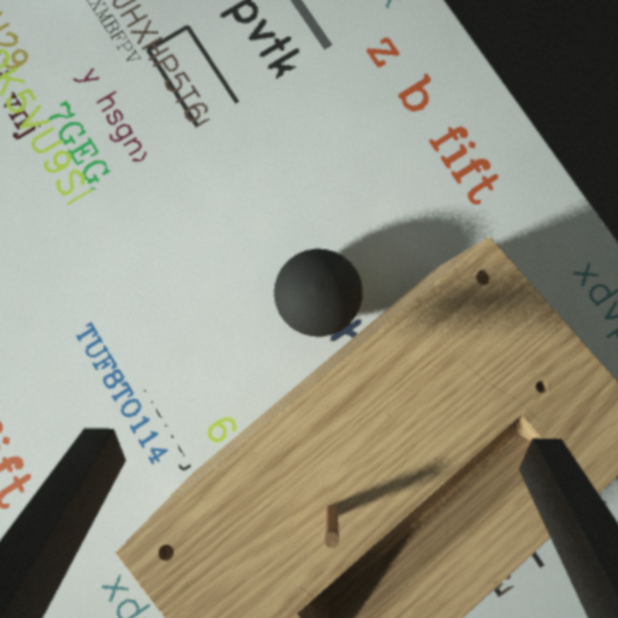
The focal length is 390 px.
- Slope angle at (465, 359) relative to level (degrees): 0
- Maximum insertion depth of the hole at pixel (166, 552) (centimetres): 0.5
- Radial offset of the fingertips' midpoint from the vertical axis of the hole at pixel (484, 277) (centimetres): 7.3
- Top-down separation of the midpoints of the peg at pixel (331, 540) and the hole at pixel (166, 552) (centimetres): 5.6
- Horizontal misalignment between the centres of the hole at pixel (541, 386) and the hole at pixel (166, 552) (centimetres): 13.8
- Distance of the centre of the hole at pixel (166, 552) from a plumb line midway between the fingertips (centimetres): 6.9
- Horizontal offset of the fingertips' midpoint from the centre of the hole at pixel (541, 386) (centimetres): 7.5
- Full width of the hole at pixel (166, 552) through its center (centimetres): 0.5
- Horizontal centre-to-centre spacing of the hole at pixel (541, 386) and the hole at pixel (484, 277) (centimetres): 4.2
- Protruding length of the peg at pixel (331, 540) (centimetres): 1.8
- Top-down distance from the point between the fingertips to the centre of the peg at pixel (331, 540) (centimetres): 3.3
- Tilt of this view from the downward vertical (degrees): 5
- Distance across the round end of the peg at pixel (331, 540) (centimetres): 0.4
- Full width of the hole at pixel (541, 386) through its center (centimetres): 0.4
